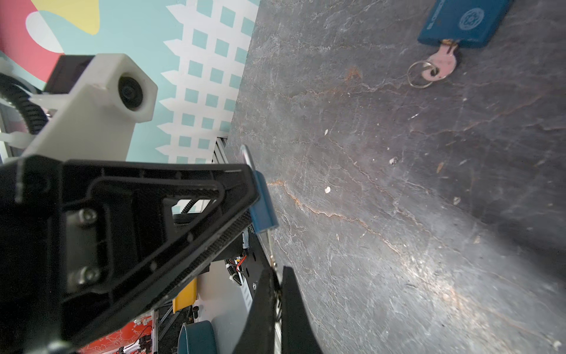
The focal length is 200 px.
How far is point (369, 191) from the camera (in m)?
0.17
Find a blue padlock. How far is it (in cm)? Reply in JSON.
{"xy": [462, 21], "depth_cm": 11.6}
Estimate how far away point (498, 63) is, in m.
0.11
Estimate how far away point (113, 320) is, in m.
0.07
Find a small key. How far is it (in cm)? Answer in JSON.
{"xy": [443, 58], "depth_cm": 12.8}
